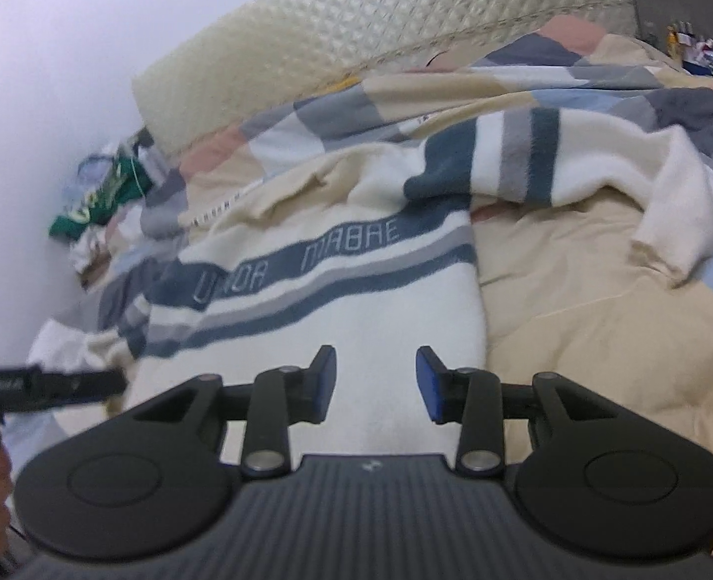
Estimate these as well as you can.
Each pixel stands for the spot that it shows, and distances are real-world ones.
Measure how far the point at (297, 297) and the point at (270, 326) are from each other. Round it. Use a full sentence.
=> Between the point at (297, 297) and the point at (270, 326), the distance is 5 centimetres.
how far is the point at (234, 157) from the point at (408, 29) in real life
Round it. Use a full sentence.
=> From the point at (408, 29) to the point at (234, 157) it is 66 centimetres.
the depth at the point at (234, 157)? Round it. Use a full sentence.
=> The distance between the camera and the point at (234, 157) comes out to 88 centimetres.
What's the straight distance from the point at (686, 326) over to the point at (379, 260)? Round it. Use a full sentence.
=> Between the point at (686, 326) and the point at (379, 260), the distance is 32 centimetres.
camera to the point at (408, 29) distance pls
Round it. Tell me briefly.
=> The depth of the point at (408, 29) is 92 centimetres.
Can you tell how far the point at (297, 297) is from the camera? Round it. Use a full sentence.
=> The camera is separated from the point at (297, 297) by 44 centimetres.
